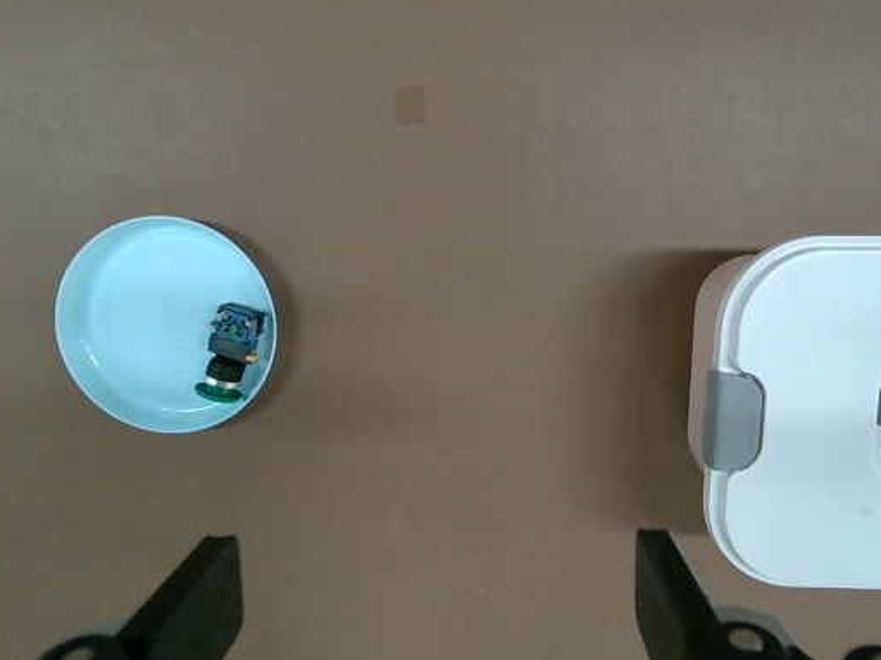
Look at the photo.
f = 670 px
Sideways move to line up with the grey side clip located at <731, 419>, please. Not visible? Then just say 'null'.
Right: 167 mm.

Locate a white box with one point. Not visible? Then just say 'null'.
<824, 388>

